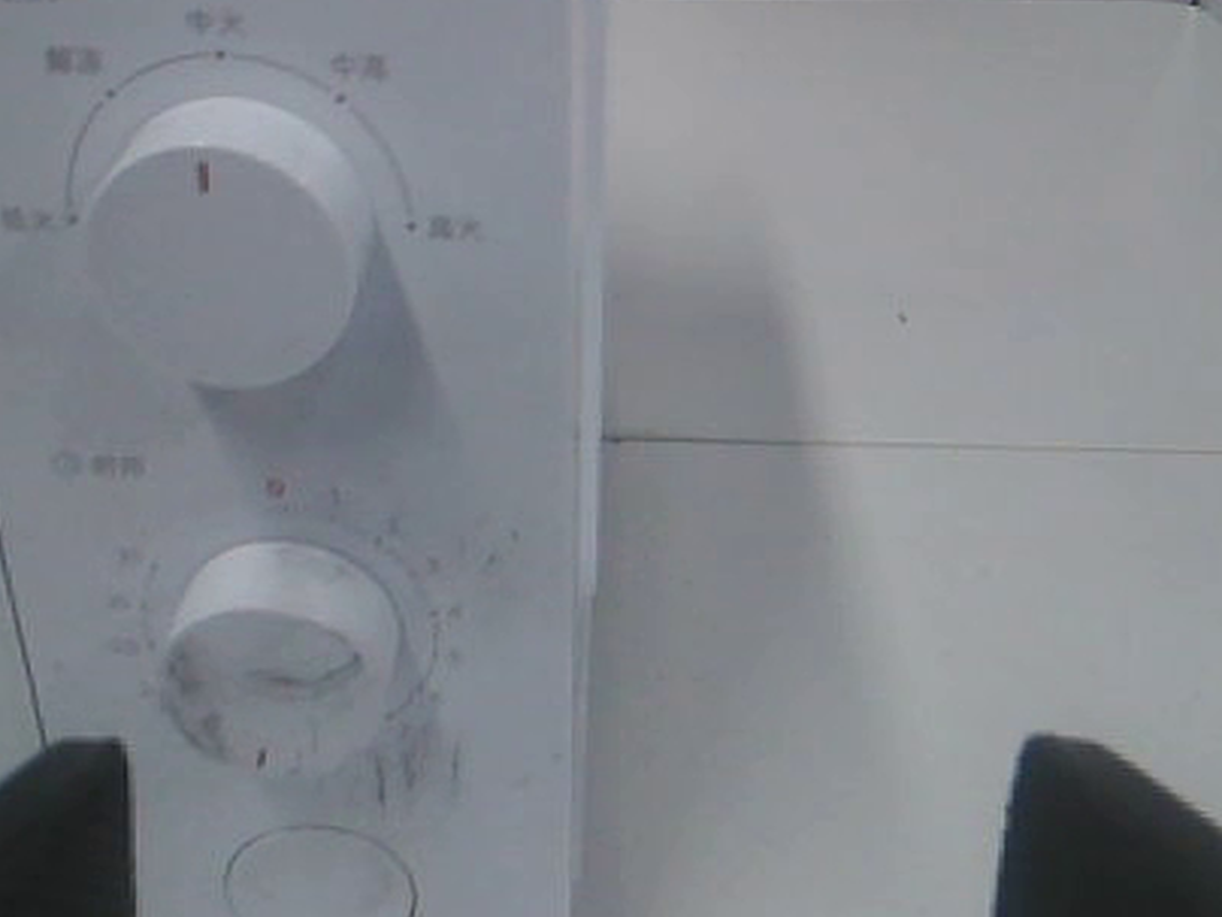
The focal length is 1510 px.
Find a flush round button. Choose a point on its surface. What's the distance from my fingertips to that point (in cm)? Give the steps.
Where the fingertips would meet: pixel (573, 846), depth ≈ 12.0 cm
Flush round button: pixel (319, 891), depth ≈ 28.5 cm
Ahead = object depth - fingertip depth = 28.5 - 12.0 = 16.5 cm
Right of the fingertips ≈ -4.8 cm
Down from the fingertips ≈ 5.1 cm
Straight-line distance = sqrt(ahead^2 + right^2 + down^2) = sqrt(16.5^2 + (-4.8)^2 + 5.1^2) = 17.9 cm
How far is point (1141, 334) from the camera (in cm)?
59.9
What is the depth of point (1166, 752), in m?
0.39
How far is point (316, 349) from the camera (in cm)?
20.8
